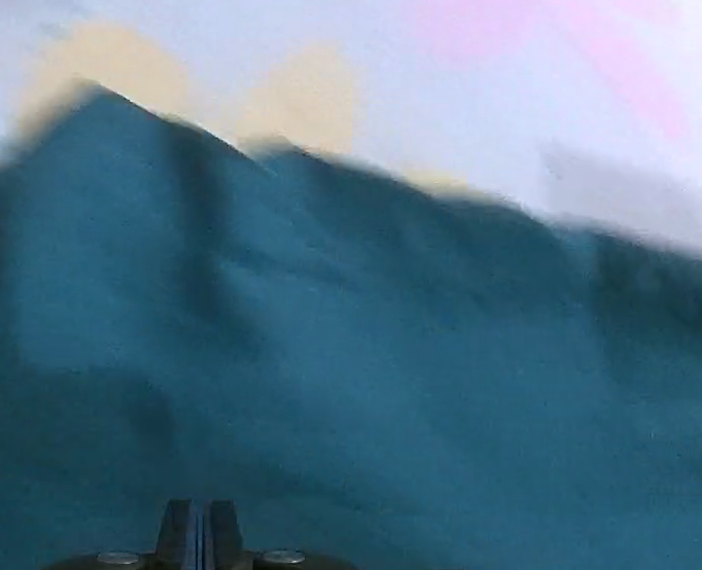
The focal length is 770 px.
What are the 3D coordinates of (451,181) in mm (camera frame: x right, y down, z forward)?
(37, -37, 277)

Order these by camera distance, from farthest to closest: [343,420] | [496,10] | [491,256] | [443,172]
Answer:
[496,10], [443,172], [491,256], [343,420]

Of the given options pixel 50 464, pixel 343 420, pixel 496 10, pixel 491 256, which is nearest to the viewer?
pixel 50 464

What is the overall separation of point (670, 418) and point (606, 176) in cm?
11.7

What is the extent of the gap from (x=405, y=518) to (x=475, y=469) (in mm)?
25

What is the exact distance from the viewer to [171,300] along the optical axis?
0.643 ft

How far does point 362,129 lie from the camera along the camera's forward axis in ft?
0.92

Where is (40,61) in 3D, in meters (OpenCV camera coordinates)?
(-0.112, -0.086, 0.262)

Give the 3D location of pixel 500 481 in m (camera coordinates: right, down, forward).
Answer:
(0.041, 0.051, 0.197)

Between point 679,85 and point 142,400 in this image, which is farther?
point 679,85

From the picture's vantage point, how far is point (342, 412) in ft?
0.64

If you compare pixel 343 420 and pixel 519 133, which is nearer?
pixel 343 420

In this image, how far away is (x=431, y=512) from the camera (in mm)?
185

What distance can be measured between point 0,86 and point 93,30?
4.9cm

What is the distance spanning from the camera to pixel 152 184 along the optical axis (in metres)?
0.21

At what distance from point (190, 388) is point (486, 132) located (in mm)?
173

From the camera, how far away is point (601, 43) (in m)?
0.38

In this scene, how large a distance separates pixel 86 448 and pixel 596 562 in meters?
0.14

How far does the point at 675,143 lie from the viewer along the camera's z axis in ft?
1.12

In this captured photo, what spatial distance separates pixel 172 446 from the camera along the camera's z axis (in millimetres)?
174

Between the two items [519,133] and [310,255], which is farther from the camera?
[519,133]

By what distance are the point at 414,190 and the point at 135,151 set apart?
0.09 m

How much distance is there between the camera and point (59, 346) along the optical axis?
176mm
